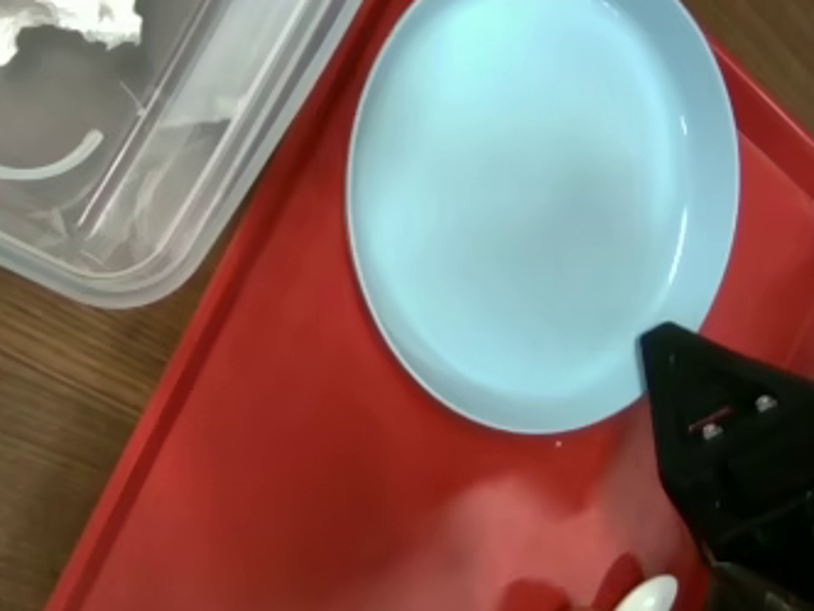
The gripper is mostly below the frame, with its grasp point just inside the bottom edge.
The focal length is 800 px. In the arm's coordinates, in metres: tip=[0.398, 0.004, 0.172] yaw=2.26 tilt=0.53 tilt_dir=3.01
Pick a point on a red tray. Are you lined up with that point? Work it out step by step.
Red tray: at (342, 550)
Spot straight below the gripper: (95, 370)
Error right in the image ≈ 0.090 m
Error up in the image ≈ -0.074 m
Image right, in the arm's axes = (cos(yaw), sin(yaw)) = (cos(2.26), sin(2.26)) = (-0.636, 0.772)
Image up, in the arm's axes = (-sin(yaw), cos(yaw)) = (-0.772, -0.636)
Move = error right × image right + error up × image up = 0.090 × (-0.636, 0.772) + (-0.074) × (-0.772, -0.636) = (0.000, 0.117) m
Goal = tip + move = (0.398, 0.004) + (0.000, 0.117) = (0.398, 0.121) m
Distance to move = √(0.000² + 0.117²) = 0.117 m
Lined up (within 0.02 m)? 0.117 ≥ 0.02, so no
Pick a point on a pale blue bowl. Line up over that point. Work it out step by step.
Pale blue bowl: at (547, 172)
Spot straight below the gripper: (95, 370)
Error right in the image ≈ 0.177 m
Error up in the image ≈ 0.072 m
Image right, in the arm's axes = (cos(yaw), sin(yaw)) = (cos(2.26), sin(2.26)) = (-0.636, 0.772)
Image up, in the arm's axes = (-sin(yaw), cos(yaw)) = (-0.772, -0.636)
Move = error right × image right + error up × image up = 0.177 × (-0.636, 0.772) + 0.072 × (-0.772, -0.636) = (-0.168, 0.091) m
Goal = tip + move = (0.398, 0.004) + (-0.168, 0.091) = (0.230, 0.095) m
Distance to move = √((-0.168)² + 0.091²) = 0.191 m
Lined up already (within 0.02 m)? 0.191 ≥ 0.02, so no
